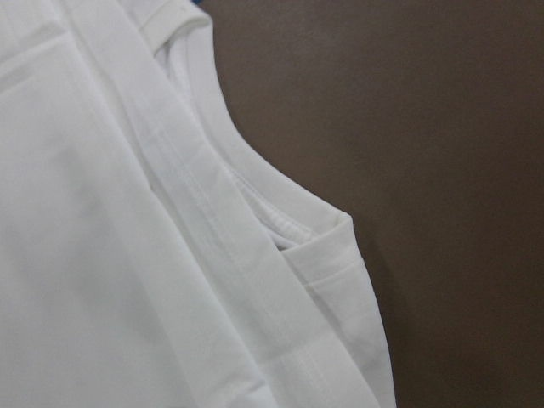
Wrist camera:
At what distance from the camera does the spot at pixel [25, 370] appear? Use inches.
8.5
Is the camera more than 13 inches away from the spot at pixel [375, 22]? (yes/no)
No.
So how far away from us is the spot at pixel [370, 197] in this picture? Use inches.
8.3
What distance separates the spot at pixel [206, 24] from the spot at pixel [375, 22]? Use inches.
3.9
Tell me the distance between the spot at pixel [520, 149] and the spot at pixel [25, 370]. Use inches.
11.5
